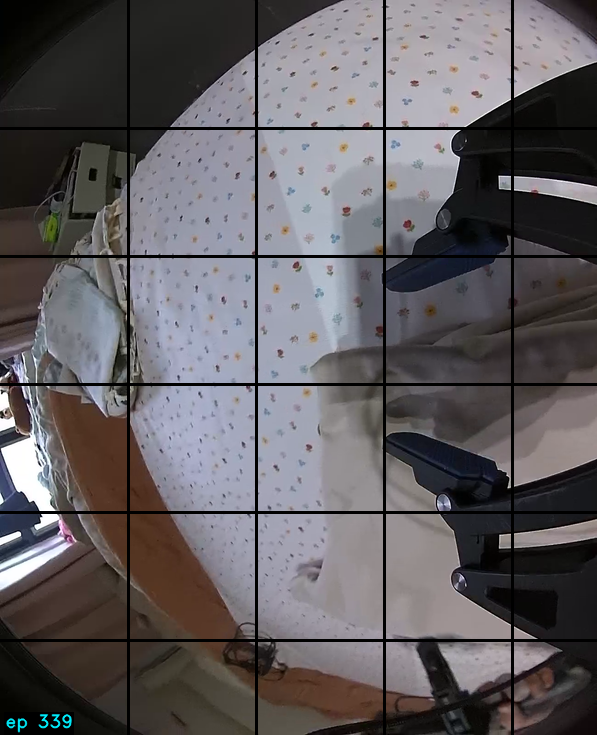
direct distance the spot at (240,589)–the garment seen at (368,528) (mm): 479
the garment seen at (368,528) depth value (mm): 224
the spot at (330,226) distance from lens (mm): 176
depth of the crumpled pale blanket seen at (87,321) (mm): 363
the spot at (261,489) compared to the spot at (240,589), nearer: spot at (261,489)
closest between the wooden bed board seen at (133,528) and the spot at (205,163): spot at (205,163)
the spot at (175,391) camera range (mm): 350
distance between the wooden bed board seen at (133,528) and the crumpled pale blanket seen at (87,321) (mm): 450
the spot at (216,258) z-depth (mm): 247
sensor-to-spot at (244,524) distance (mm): 359
